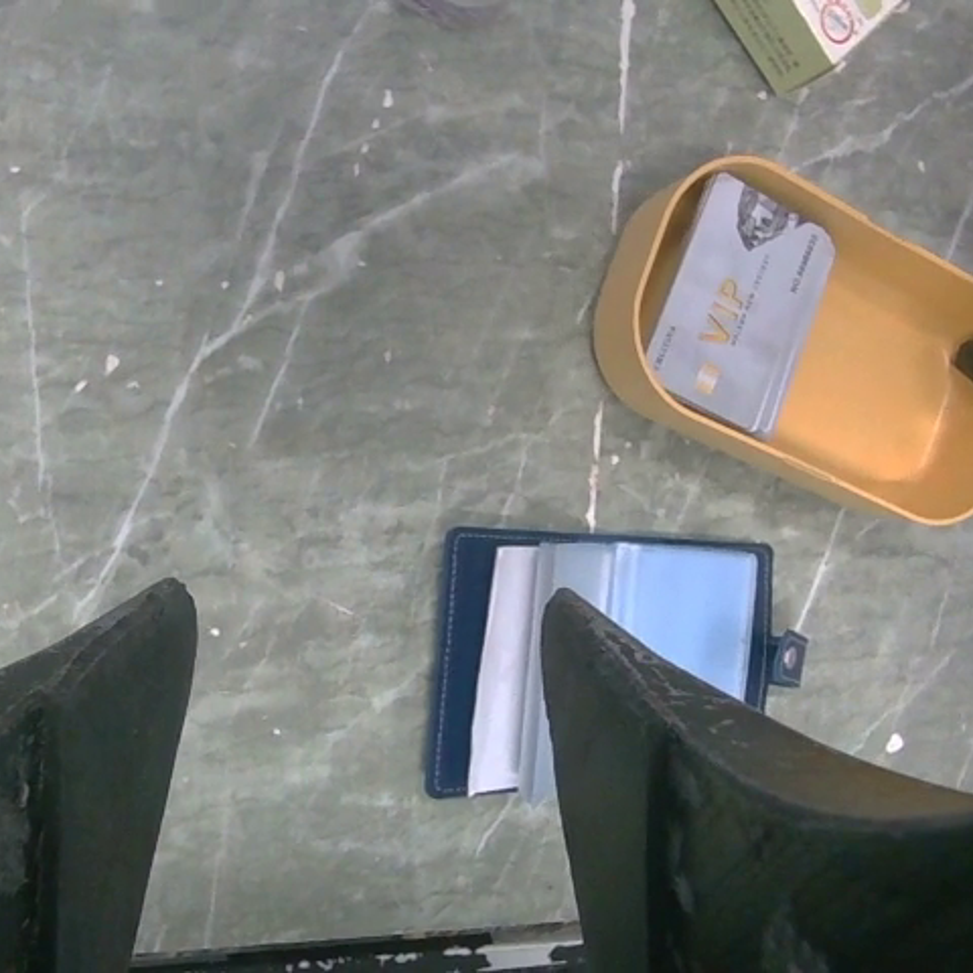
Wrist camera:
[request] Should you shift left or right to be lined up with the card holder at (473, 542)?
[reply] right
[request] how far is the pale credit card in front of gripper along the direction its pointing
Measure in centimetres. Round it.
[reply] 22 centimetres
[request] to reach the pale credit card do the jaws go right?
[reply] yes
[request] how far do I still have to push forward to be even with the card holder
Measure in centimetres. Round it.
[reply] 11 centimetres
